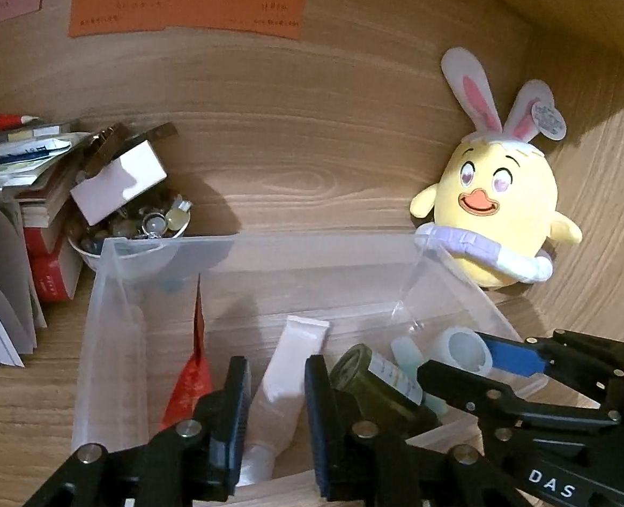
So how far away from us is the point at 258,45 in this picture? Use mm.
about 254 millimeters
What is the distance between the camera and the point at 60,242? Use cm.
about 19.9 centimeters
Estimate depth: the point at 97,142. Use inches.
about 8.2 inches
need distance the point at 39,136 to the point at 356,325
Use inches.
about 11.7 inches
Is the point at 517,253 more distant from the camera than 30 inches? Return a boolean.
false
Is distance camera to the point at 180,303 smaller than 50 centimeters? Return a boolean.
true
